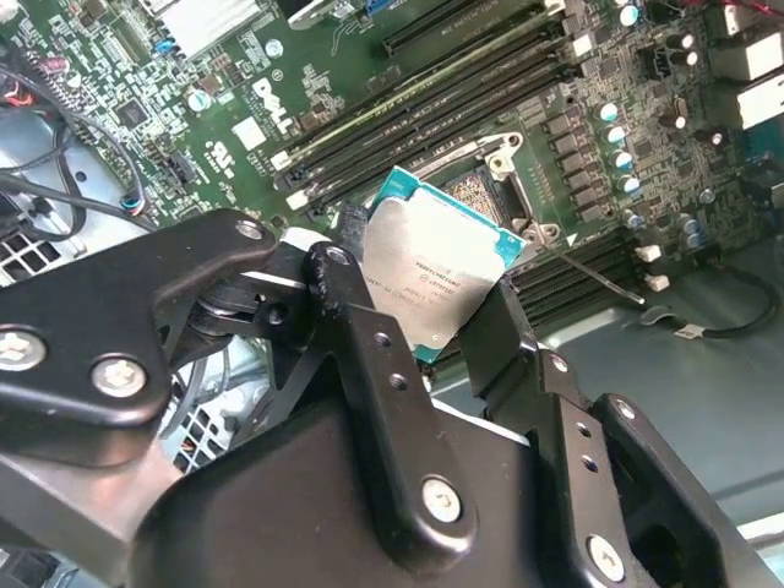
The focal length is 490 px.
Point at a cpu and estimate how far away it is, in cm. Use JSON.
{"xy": [439, 279], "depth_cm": 14.4}
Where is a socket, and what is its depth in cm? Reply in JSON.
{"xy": [483, 197], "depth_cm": 25.9}
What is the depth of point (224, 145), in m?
0.249
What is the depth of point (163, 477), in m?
0.063
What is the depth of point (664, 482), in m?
0.094
